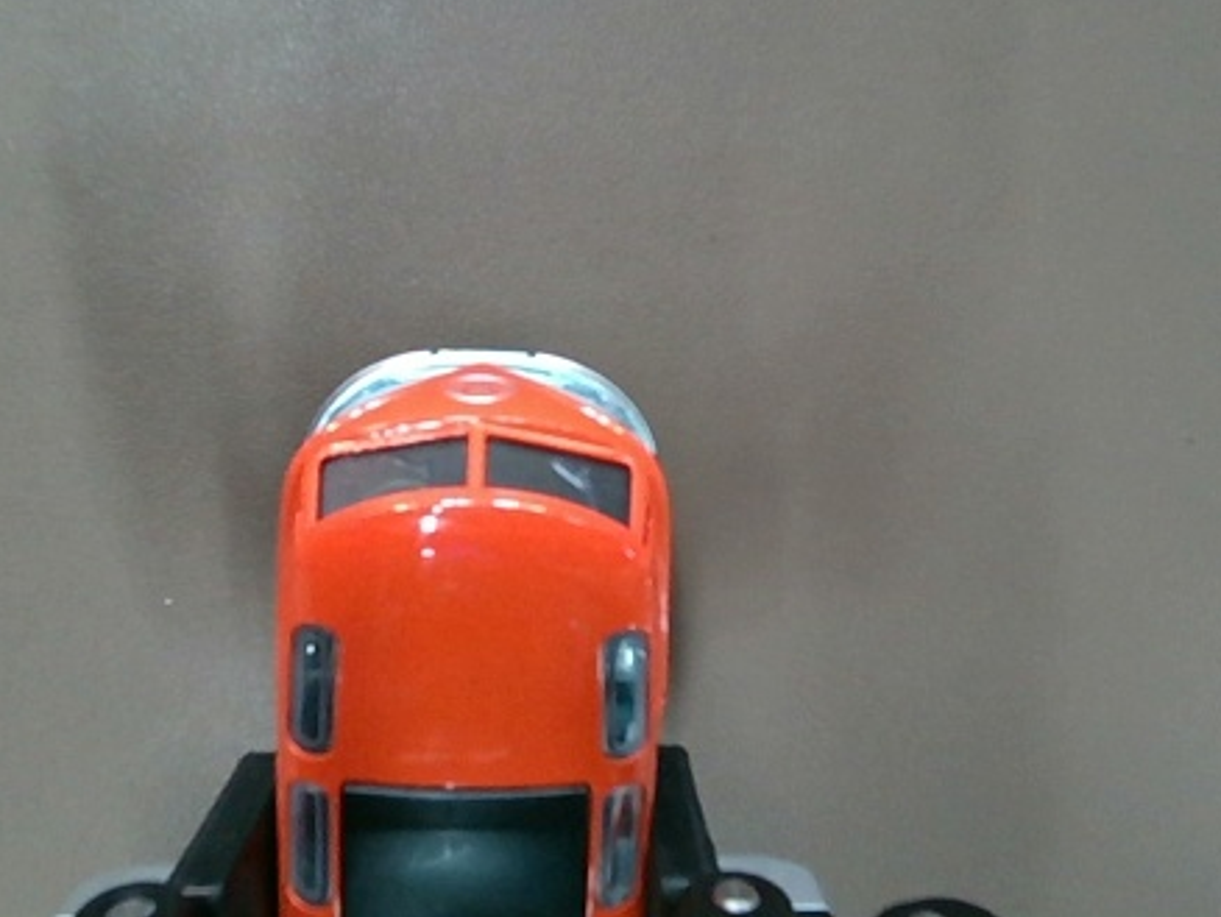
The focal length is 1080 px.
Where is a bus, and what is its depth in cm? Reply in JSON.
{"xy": [478, 517], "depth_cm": 11.8}
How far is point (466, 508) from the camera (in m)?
0.119
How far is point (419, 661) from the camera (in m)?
0.119
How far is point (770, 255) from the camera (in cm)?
16.9
